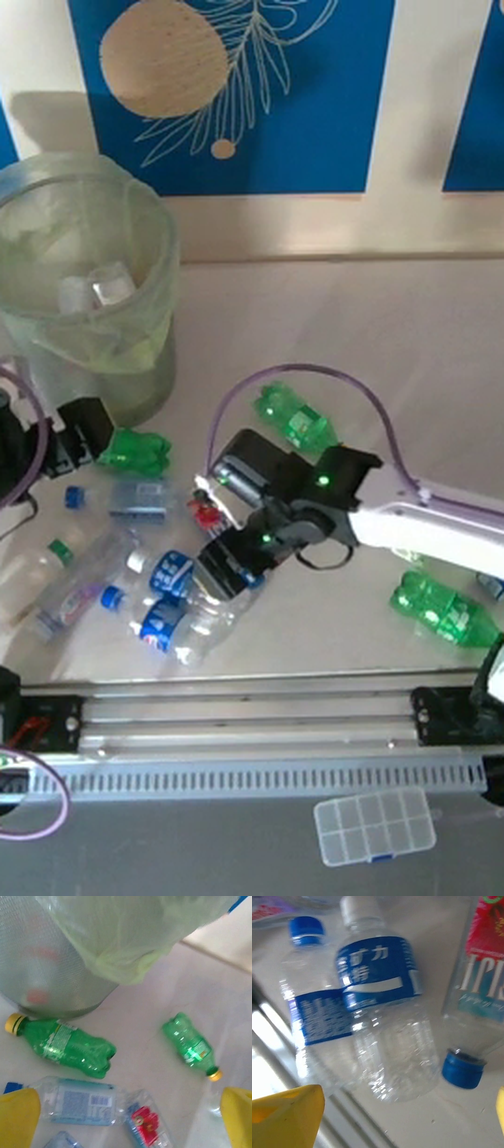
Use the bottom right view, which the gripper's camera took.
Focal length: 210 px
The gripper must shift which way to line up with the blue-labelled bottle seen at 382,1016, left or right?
To center on the blue-labelled bottle seen at 382,1016, the arm must translate left.
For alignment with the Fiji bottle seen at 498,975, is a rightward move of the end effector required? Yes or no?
yes
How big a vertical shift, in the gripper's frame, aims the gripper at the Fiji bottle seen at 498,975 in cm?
In the gripper frame, the vertical correction needed to align with the Fiji bottle seen at 498,975 is 4.1 centimeters up.
